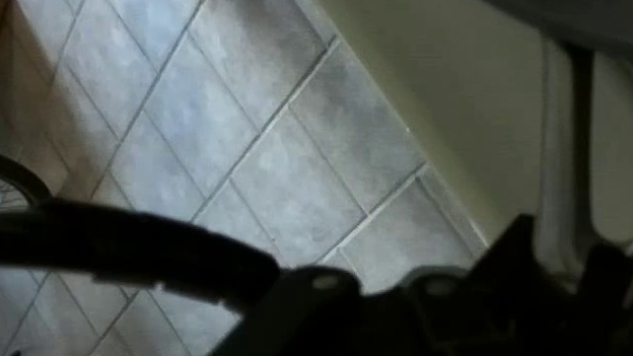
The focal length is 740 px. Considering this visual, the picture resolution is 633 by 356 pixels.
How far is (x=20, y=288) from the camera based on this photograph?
3.383 meters

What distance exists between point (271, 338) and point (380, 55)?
0.164 m

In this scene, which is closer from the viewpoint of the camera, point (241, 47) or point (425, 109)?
point (425, 109)

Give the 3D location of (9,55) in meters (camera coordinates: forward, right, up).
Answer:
(2.624, -0.997, 0.402)

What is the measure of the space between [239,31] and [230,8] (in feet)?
0.187

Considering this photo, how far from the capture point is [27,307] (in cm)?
340.5

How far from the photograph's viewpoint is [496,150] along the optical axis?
0.792 ft

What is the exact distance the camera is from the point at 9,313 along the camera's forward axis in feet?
11.722

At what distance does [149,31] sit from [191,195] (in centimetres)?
46.5

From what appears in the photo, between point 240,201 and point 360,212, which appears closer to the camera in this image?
point 360,212

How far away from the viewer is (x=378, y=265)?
5.795 feet

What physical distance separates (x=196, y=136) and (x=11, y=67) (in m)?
0.913

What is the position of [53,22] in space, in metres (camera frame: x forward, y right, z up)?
(2.372, -0.777, 0.463)

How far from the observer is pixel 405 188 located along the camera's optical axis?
5.323ft

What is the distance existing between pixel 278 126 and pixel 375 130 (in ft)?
1.008

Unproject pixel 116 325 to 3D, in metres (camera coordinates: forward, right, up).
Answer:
(2.912, -0.744, -0.557)

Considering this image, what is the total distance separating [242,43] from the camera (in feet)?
5.977

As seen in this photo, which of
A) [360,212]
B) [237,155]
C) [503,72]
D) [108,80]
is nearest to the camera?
[503,72]

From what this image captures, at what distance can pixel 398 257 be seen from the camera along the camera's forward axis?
1.707 metres

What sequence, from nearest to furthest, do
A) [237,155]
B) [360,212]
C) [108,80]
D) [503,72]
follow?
[503,72] → [360,212] → [237,155] → [108,80]

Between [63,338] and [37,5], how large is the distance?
1.498 m

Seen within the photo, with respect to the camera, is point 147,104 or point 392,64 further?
point 147,104

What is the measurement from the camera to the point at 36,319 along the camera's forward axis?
3.398 metres
